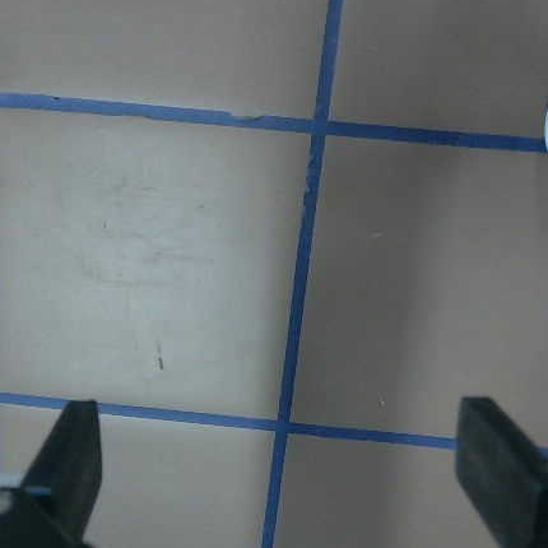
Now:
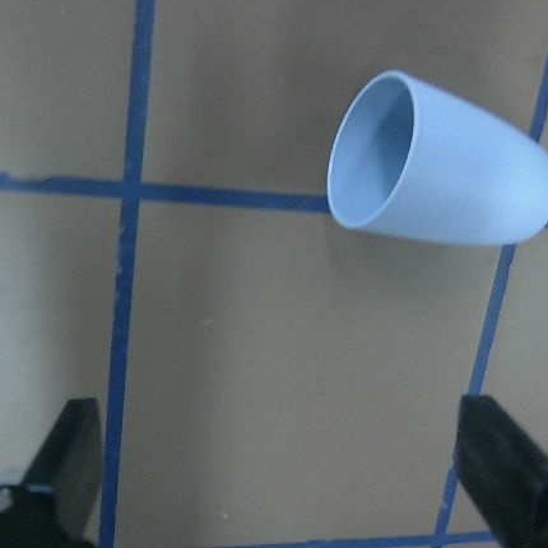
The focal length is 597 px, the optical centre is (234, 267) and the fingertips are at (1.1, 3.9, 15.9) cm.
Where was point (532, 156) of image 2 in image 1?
out of view
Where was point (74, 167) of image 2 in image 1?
[277, 109]
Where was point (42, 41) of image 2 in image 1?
[259, 16]
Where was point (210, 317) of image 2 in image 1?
[379, 232]
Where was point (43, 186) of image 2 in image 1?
[254, 123]
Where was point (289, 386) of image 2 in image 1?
[443, 296]
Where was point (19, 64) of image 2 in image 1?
[242, 33]
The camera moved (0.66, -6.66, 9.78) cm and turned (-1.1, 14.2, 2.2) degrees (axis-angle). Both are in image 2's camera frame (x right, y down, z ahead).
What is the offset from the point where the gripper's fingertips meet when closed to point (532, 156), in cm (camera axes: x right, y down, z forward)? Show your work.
Match in image 1: out of view, so can't triangulate
Depth by eye ≈ 30.1 cm
Right of the camera = (x - centre x) * depth / focal length = (532 - 234) * 30.1 / 597 = 15.0 cm
Down from the camera = (y - centre y) * depth / focal length = (156 - 267) * 30.1 / 597 = -5.6 cm
From the fingertips = (right, down, depth) - fingertips = (15.0, -5.6, 30.1) - (1.1, 3.9, 15.9) = (13.9, -9.5, 14.2) cm
Between the fingers? no
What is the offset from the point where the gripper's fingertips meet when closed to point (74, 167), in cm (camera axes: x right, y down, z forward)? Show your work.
Match in image 1: (277, 109)
Lens distortion: small
Without the rotation = (277, 109) rotated by (1.1, -14.2, -2.2) degrees = (121, 96)
Parallax in y = 96 - 167 = -71 px
Pixels from centre = 96 - 267 = -171 px
Depth = (focal length * move down - pixels from centre * move ahead) / parallax = (597 * (-6.66) - (-171) * 9.78) / (-71) = (-3976.02 - (-1672.38)) / (-71) = -2303.64 / (-71) = 32.4 cm
Right of the camera = (x - centre x) * depth / focal length = (74 - 234) * 32.4 / 597 = -8.7 cm
Down from the camera = (y - centre y) * depth / focal length = (167 - 267) * 32.4 / 597 = -5.4 cm
From the fingertips = (right, down, depth) - fingertips = (-8.7, -5.4, 32.4) - (1.1, 3.9, 15.9) = (-9.8, -9.3, 16.5) cm
Between the fingers? no
